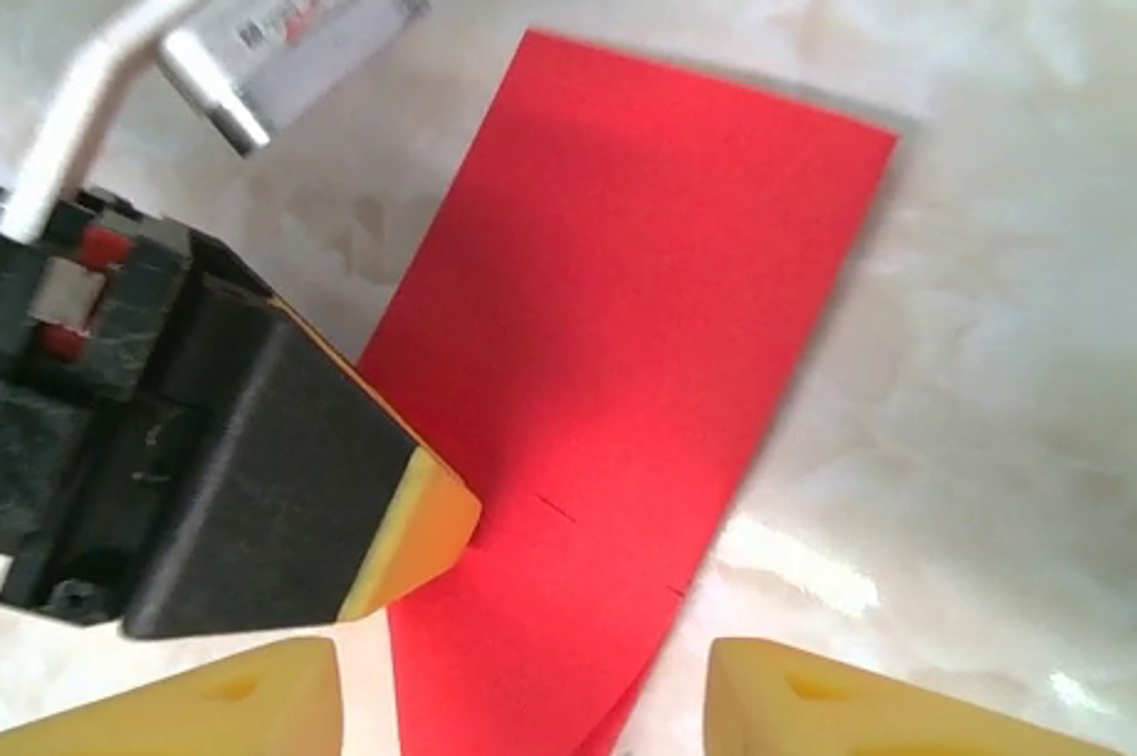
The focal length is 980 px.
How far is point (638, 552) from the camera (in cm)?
19.7
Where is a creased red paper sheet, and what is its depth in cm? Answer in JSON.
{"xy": [594, 332], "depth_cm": 21.3}
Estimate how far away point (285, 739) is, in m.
0.07
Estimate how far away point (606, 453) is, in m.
0.20
